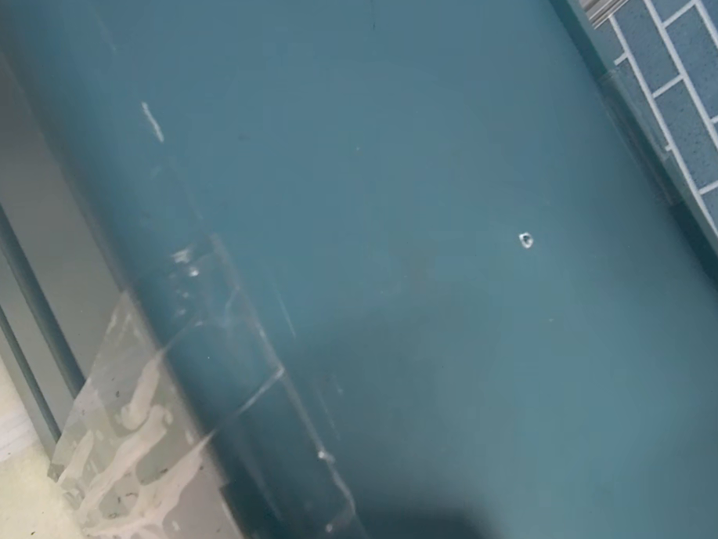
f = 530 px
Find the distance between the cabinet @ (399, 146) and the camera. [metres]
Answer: 0.129 metres
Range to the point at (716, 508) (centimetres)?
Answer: 15.0 centimetres
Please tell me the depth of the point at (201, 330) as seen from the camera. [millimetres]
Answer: 78 millimetres
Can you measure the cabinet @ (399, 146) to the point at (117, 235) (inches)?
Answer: 2.8 inches
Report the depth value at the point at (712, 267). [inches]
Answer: 7.6 inches
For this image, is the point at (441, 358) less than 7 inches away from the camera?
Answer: Yes
